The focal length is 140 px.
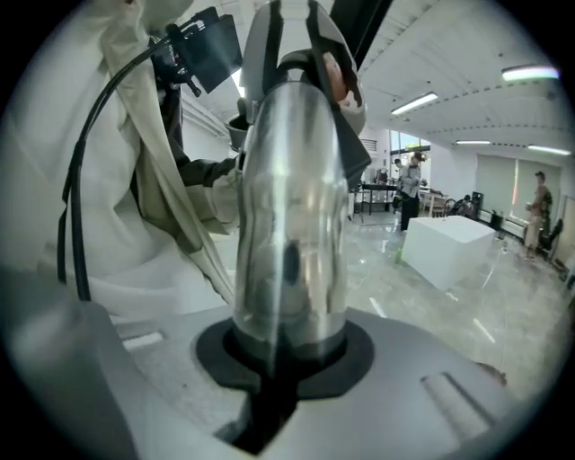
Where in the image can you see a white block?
(459, 248)

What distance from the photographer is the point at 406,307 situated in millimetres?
831

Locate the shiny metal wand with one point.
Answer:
(292, 225)

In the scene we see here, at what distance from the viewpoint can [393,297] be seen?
962 mm

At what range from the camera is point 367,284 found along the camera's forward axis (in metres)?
1.186

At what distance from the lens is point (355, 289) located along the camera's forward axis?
1.148 metres

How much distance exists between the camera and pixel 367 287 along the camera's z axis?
115.3 cm

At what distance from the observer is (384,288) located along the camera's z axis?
3.558ft
